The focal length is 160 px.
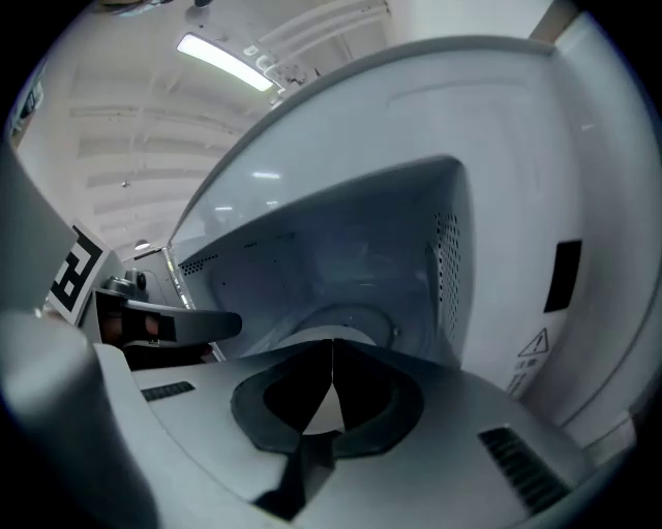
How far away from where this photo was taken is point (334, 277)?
0.383 m

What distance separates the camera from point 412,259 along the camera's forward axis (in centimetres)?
28.4

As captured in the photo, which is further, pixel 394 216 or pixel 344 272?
pixel 344 272

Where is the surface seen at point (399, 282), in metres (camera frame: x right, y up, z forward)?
(0.137, -0.039, 0.303)

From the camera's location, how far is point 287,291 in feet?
1.136

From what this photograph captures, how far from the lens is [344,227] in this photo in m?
0.326

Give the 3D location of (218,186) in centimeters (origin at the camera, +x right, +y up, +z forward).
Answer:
(-5.6, 3.8, 6.2)

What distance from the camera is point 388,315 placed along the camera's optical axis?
0.240 metres

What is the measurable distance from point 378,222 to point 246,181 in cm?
27.0

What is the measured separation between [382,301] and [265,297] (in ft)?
0.747

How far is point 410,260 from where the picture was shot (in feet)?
0.942

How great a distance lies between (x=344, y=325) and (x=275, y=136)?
253 mm

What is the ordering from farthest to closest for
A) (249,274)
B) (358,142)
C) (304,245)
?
(304,245) → (249,274) → (358,142)

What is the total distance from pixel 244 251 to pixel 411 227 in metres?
0.304

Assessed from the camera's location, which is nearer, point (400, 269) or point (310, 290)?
point (400, 269)

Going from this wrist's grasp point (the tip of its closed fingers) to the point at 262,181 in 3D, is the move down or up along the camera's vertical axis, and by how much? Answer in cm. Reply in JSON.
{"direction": "up", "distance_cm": 8.4}

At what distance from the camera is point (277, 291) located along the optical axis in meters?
0.324

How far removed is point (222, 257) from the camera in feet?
0.727

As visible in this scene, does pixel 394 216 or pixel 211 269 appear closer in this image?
pixel 211 269

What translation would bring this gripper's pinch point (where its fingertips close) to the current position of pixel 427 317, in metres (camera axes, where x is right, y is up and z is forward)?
(0.144, -0.025, 0.091)

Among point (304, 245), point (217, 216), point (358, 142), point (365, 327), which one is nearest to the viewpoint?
point (358, 142)

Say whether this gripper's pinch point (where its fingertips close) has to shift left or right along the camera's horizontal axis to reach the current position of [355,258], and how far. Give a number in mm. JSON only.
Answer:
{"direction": "right", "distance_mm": 57}

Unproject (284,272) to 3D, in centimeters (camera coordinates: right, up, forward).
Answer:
(-11.0, -2.0, 34.8)

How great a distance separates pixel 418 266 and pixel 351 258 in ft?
0.470

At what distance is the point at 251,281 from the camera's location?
0.270m

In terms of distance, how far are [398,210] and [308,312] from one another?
26.6 cm

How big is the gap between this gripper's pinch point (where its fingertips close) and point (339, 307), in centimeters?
20.2
